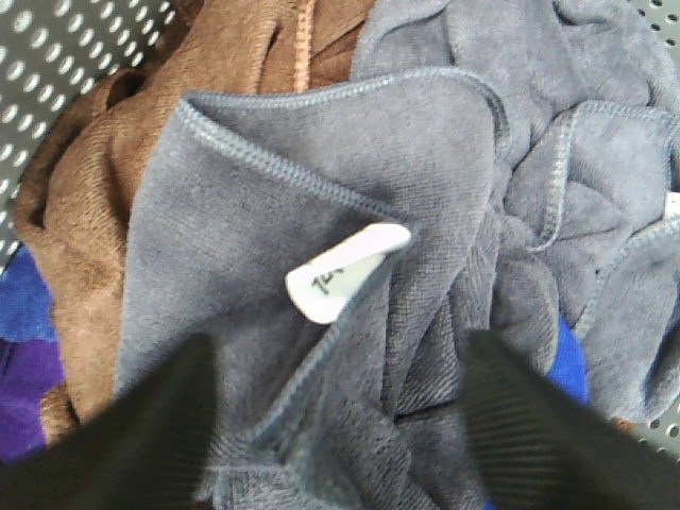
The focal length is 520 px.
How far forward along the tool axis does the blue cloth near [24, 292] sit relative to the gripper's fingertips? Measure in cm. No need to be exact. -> 7 cm
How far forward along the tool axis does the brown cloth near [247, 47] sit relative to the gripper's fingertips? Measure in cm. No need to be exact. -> 8 cm
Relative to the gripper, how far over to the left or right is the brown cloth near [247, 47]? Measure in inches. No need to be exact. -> 1 in left
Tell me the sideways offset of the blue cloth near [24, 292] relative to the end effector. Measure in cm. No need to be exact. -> 11 cm left
